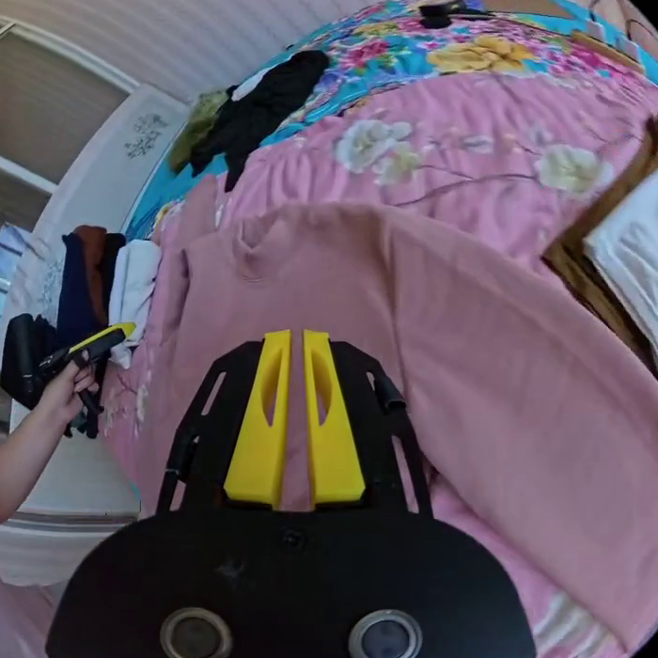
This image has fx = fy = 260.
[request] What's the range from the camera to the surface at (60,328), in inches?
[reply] About 18.9 in.
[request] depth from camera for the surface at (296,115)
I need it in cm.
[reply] 50.8 cm, roughly.
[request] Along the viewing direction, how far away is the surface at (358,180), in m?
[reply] Maybe 0.321 m.
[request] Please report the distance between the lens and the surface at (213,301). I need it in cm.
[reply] Somewhere near 42.5 cm.
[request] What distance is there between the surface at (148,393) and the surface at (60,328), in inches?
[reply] Estimated: 15.4 in.
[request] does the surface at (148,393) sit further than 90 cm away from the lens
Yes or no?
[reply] no
